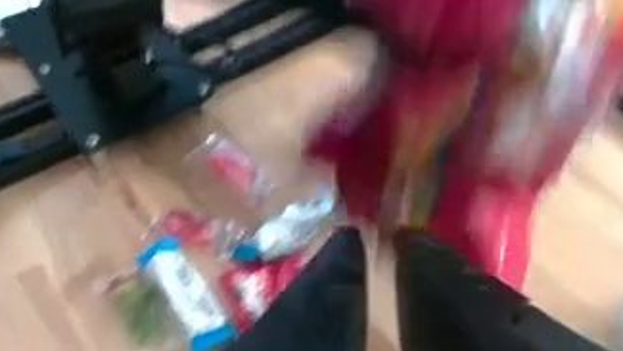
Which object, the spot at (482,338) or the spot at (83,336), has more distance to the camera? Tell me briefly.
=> The spot at (83,336) lies farther out.
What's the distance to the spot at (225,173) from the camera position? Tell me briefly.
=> That's 52.7 cm.
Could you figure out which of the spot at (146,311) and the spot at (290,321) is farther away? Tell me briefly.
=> The spot at (146,311) is the more distant one.
